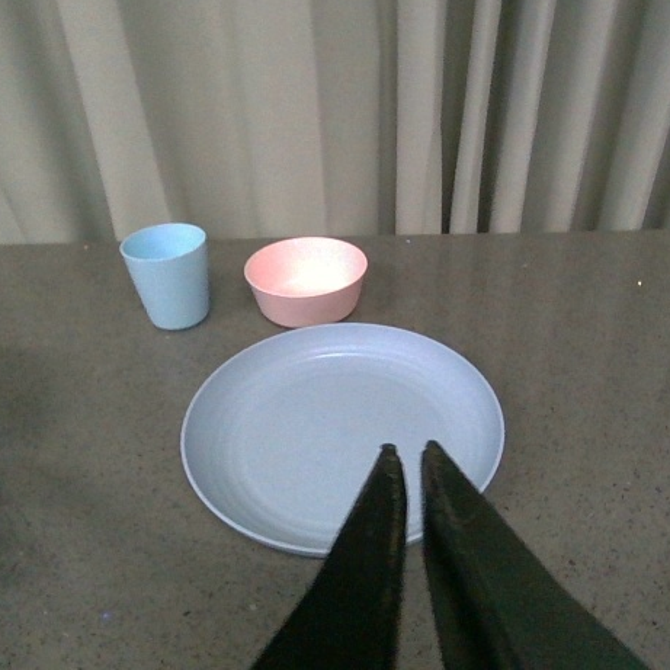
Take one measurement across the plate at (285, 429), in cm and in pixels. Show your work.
True size ≈ 21.9 cm
Edges: (184, 463), (501, 411)
Apparent size = √((501 − 184)² + (463 − 411)²) = 321 px
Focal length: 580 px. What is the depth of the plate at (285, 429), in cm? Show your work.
Distance = focal length × true size / apparent size = 580 × 21.9 / 321 = 39.6 cm
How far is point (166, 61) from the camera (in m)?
0.625
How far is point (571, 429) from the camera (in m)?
0.435
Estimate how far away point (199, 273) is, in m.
0.538
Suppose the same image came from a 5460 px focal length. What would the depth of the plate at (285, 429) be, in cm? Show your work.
Distance = focal length × true size / apparent size = 5460 × 21.9 / 321 = 372.5 cm
